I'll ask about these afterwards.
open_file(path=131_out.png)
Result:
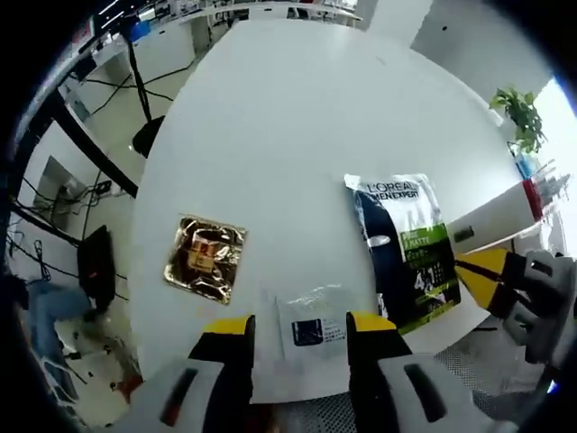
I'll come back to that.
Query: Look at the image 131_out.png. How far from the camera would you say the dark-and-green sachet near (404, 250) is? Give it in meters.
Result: Approx. 0.16 metres.
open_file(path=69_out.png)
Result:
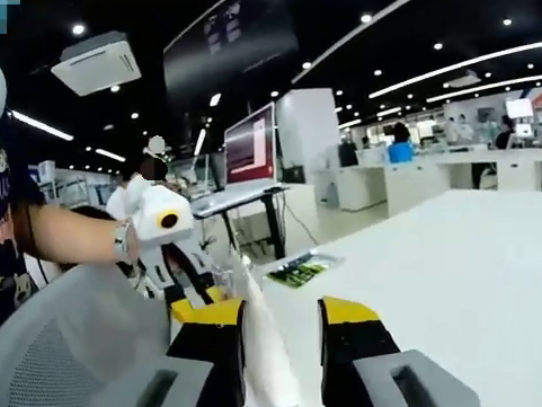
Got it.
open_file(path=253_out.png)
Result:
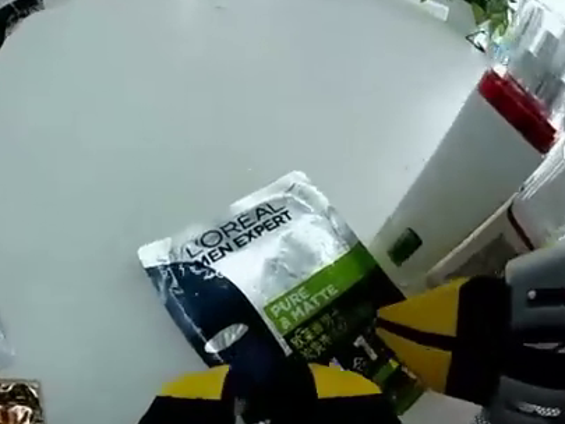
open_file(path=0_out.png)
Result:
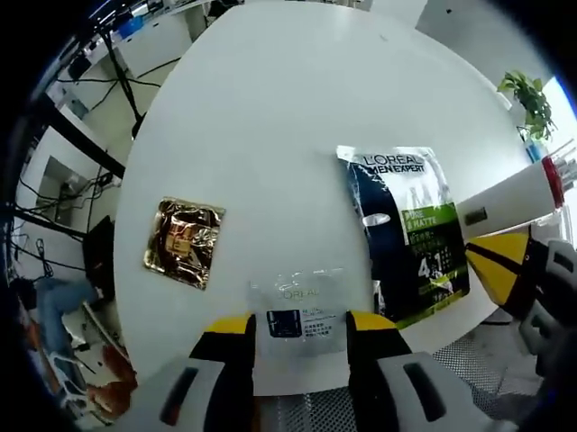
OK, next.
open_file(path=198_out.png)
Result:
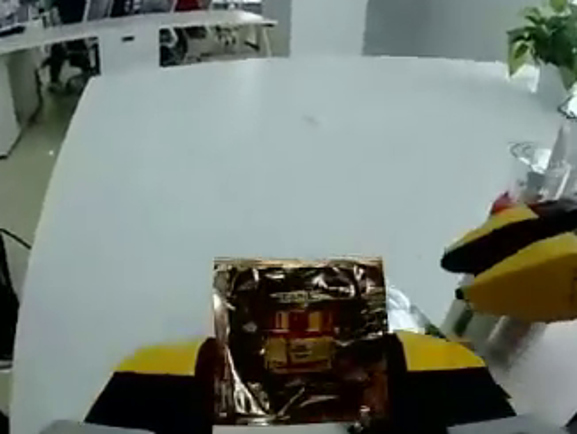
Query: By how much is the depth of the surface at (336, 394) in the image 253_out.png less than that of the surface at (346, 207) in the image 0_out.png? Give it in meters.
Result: 0.06 metres.
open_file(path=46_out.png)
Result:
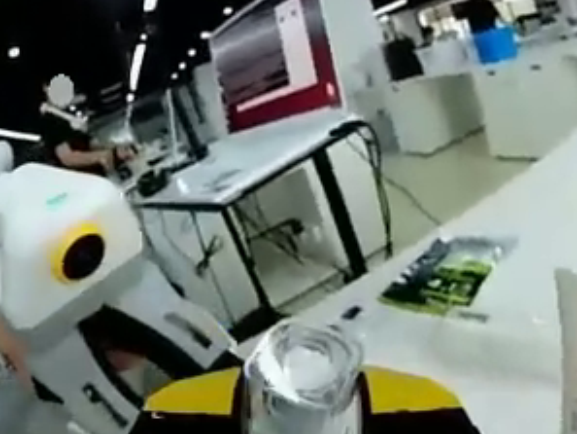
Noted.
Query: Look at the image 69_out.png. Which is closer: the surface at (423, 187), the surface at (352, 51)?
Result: The surface at (423, 187).
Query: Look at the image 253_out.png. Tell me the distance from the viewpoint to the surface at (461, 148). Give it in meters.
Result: Approx. 0.10 metres.
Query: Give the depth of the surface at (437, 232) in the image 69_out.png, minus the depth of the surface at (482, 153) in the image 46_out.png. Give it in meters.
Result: -2.66 metres.
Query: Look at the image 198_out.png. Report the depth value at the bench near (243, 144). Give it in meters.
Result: Approx. 0.57 metres.
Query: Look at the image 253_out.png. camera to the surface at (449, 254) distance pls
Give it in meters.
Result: Approx. 0.14 metres.
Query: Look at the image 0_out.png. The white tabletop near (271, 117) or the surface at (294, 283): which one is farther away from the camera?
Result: The white tabletop near (271, 117).
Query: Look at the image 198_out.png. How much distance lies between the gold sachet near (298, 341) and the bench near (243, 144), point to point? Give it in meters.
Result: Approx. 0.49 metres.
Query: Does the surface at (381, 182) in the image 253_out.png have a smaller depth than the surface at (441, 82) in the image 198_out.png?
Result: Yes.
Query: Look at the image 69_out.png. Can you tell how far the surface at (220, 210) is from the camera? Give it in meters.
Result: Approx. 0.59 metres.
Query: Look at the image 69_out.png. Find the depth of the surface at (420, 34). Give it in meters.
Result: Approx. 2.47 metres.
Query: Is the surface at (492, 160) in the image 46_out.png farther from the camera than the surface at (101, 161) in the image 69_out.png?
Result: No.
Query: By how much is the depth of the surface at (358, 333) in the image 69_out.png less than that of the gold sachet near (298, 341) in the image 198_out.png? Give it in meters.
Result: 0.05 metres.
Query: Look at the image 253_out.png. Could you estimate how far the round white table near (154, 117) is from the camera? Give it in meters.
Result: Approx. 0.22 metres.
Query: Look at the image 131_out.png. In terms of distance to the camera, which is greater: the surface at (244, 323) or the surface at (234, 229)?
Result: The surface at (234, 229).
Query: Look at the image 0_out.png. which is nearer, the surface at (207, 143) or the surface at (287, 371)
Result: The surface at (287, 371).
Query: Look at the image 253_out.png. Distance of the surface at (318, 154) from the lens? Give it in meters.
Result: Approx. 0.22 metres.
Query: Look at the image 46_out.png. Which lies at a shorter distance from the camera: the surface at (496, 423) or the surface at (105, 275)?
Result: The surface at (105, 275).
